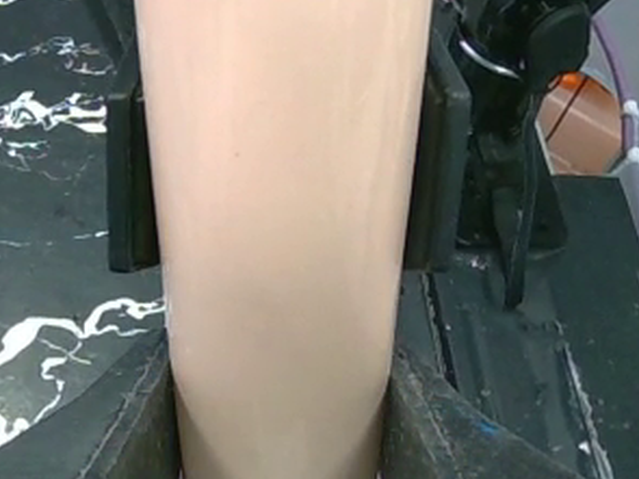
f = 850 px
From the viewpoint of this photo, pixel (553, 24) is 40 cm away.
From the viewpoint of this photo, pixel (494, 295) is 45 cm away.
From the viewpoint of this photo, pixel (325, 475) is 13 cm away.
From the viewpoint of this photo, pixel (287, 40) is 9 cm away.
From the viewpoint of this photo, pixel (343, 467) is 13 cm away.
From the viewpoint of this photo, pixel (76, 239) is 42 cm away.
